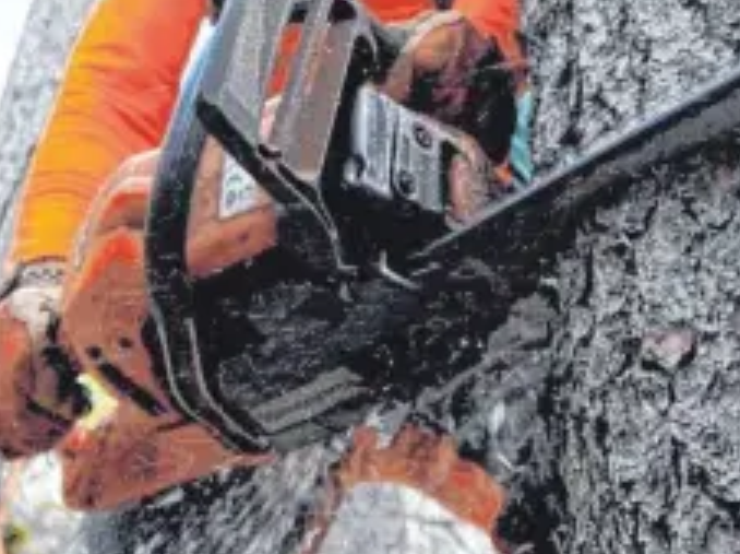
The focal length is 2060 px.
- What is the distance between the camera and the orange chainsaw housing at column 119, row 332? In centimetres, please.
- 140 cm.
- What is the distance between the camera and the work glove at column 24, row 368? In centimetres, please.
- 151 cm.
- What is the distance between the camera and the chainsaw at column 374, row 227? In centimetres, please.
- 123 cm.
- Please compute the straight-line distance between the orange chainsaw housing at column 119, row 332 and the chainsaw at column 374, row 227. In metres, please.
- 0.26 m.
